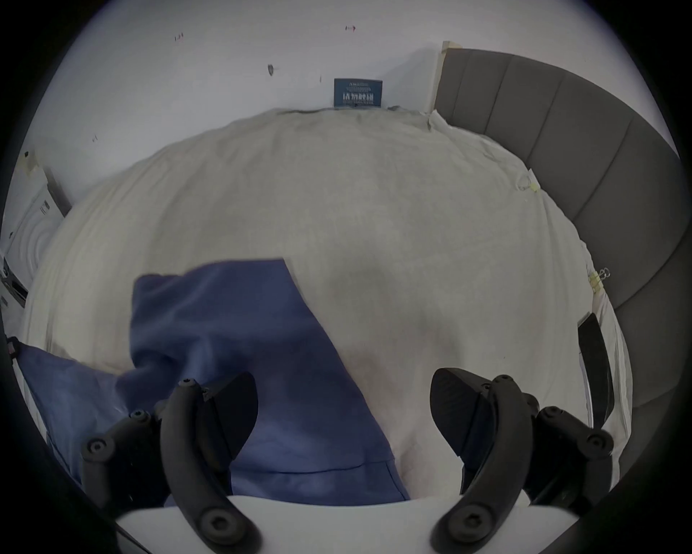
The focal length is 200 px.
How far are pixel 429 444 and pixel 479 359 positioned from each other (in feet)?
0.212

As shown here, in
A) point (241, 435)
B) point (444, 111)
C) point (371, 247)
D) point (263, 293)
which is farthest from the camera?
point (444, 111)

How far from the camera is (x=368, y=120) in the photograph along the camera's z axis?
15.50 inches

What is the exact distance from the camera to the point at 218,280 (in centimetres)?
14.4

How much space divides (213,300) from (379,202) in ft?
0.572

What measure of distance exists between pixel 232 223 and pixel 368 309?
6.22 inches

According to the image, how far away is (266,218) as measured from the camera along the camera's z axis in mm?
184

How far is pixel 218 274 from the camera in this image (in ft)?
0.486

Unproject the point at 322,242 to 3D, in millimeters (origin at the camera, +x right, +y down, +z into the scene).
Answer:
(-20, -28, 166)

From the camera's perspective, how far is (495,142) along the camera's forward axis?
298 millimetres

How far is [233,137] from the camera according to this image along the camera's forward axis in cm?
35.9

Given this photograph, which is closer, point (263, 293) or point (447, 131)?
point (263, 293)

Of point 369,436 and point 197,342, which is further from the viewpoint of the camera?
point 197,342

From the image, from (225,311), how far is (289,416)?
0.084m

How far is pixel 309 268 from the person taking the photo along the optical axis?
0.152 meters

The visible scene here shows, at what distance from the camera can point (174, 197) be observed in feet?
0.723

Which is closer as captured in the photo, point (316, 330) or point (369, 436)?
point (369, 436)

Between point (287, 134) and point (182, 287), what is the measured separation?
1.134ft

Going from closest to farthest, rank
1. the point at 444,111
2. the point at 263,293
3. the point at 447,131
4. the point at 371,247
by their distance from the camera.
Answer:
the point at 263,293, the point at 371,247, the point at 447,131, the point at 444,111

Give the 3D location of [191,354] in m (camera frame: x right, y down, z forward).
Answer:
(-0.111, 0.055, 0.112)

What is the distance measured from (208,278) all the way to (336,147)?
0.259 metres

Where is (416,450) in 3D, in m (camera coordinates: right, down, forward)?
(0.041, 0.101, 0.087)

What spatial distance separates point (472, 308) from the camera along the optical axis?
0.434 ft
